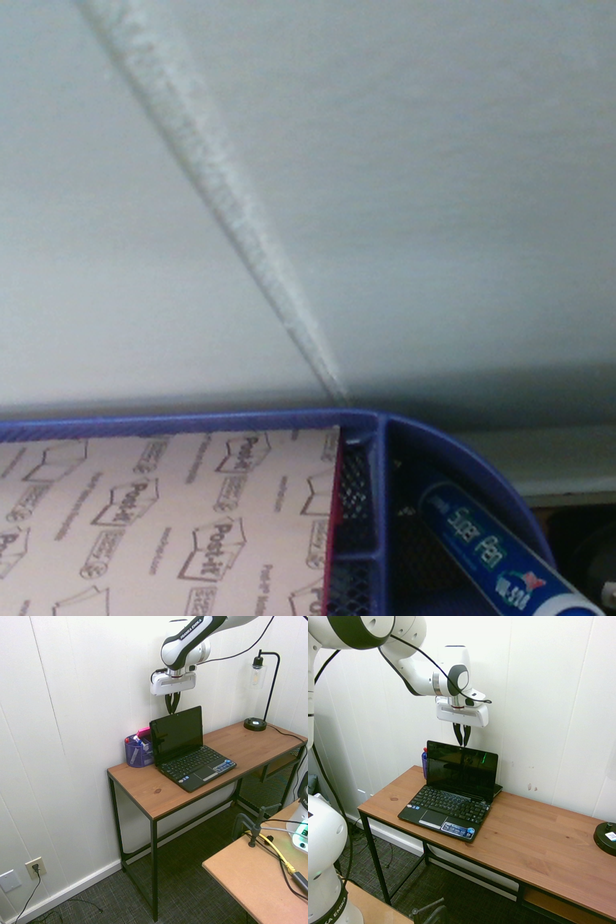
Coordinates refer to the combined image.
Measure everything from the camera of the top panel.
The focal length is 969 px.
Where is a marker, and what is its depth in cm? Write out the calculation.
Position in the image: (514, 578)
Opposite edges: (489, 600), (536, 554)
Size in pixels = √((536 - 489)² + (600 - 554)²) = 66 px
Real size ≈ 1.6 cm
Depth = focal length × real size / size in pixels = 969 × 1.6 / 66 = 23.5 cm
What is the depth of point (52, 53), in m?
0.08
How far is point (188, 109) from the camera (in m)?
0.09
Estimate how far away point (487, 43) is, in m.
0.08
